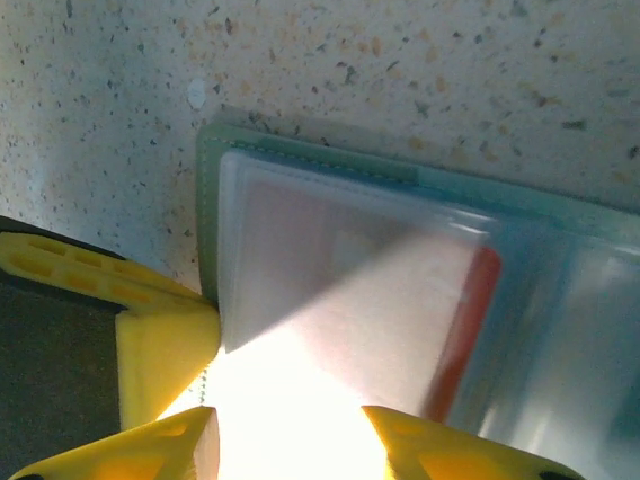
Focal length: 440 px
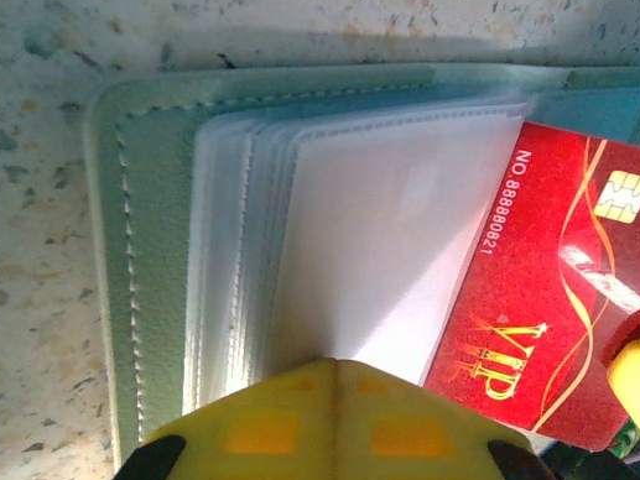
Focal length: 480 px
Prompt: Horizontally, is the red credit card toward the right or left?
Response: right

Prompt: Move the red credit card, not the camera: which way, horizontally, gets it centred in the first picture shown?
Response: left

